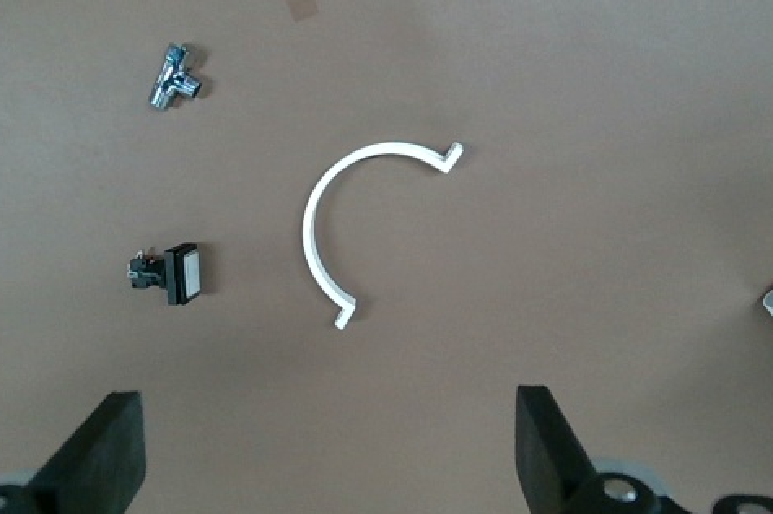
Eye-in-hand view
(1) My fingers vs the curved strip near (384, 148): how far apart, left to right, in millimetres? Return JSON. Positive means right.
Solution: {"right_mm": 20}
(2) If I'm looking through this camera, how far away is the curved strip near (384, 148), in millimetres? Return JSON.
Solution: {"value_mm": 563}
